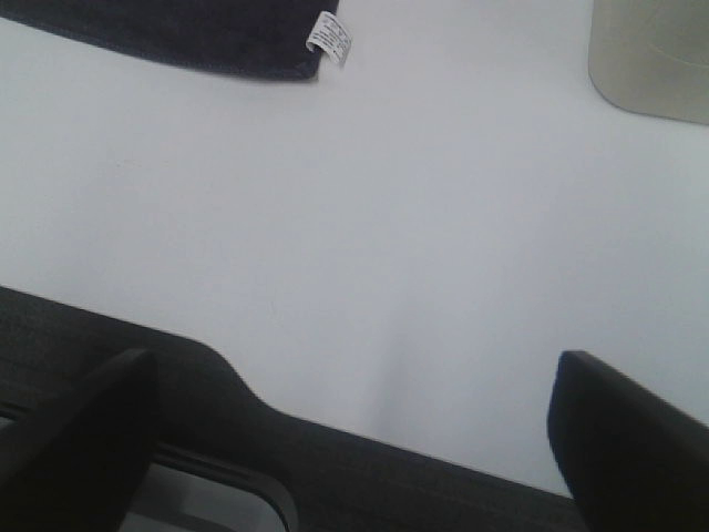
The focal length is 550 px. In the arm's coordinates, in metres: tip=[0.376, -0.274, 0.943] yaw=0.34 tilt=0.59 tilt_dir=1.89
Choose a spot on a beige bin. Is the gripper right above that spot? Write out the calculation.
Beige bin: pixel (634, 72)
Spot straight below the gripper: (341, 379)
Offset right in the image: about 0.158 m
Offset up in the image: about 0.165 m
Image right, in the arm's axes = (cos(yaw), sin(yaw)) = (cos(0.34), sin(0.34)) = (0.943, 0.333)
Image up, in the arm's axes = (-sin(yaw), cos(yaw)) = (-0.333, 0.943)
Move = offset right * image right + offset up * image up = 0.158 * (0.943, 0.333) + 0.165 * (-0.333, 0.943) = (0.094, 0.208) m
Target = tip + move = (0.376, -0.274) + (0.094, 0.208) = (0.470, -0.066) m
Distance to move = sqrt(0.094^2 + 0.208^2) = 0.228 m
Lined up (within 0.02 m)? 0.228 >= 0.02, so no
